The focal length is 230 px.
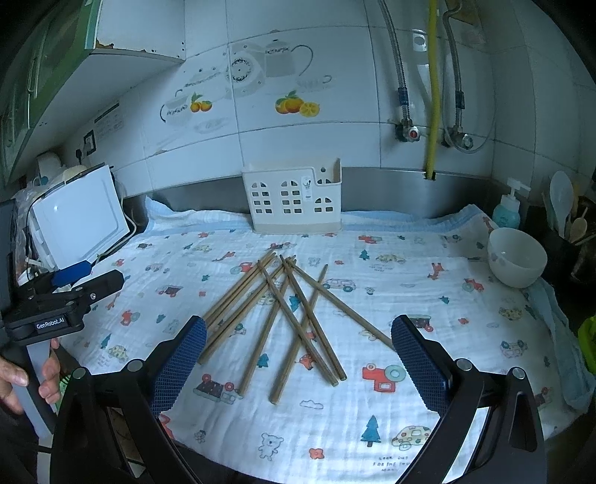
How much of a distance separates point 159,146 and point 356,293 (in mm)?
636

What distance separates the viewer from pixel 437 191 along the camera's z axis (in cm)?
46.0

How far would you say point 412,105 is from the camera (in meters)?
0.39

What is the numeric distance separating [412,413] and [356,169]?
0.47m

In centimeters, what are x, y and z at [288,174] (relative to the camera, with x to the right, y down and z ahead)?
(-1.5, -14.4, 40.2)

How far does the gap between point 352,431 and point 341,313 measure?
15.1 centimetres

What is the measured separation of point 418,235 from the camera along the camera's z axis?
42.3 cm

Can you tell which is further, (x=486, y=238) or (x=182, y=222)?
(x=182, y=222)

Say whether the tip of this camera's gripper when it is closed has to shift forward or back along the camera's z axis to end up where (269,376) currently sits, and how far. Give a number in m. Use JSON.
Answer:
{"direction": "forward", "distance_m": 0.086}

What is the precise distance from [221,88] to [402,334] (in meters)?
0.59

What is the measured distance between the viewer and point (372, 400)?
0.587 feet

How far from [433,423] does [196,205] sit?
2.196 feet

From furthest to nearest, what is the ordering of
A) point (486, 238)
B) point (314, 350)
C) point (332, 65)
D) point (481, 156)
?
point (481, 156) → point (332, 65) → point (486, 238) → point (314, 350)

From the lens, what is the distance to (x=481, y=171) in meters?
0.42

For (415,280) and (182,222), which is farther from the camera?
(182,222)

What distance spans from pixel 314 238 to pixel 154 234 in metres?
0.46

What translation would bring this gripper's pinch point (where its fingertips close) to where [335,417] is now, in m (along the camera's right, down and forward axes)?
(0.034, 0.114, 0.041)

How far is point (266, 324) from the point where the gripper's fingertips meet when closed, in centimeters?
16.4

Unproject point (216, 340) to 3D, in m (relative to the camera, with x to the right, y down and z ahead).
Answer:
(-0.099, 0.108, 0.257)

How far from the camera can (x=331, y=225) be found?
1.507 feet

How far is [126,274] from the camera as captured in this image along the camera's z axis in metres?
0.41

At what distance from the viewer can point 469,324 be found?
0.741 feet

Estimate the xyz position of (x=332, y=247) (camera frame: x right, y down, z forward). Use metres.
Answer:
(0.065, -0.011, 0.420)

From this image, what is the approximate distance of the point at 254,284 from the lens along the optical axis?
34.8 centimetres

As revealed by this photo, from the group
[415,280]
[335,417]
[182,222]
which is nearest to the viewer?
[335,417]

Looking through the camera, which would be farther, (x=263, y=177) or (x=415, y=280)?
(x=263, y=177)

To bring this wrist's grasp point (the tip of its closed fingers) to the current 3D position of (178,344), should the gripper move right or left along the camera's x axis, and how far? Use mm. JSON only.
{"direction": "left", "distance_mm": 49}
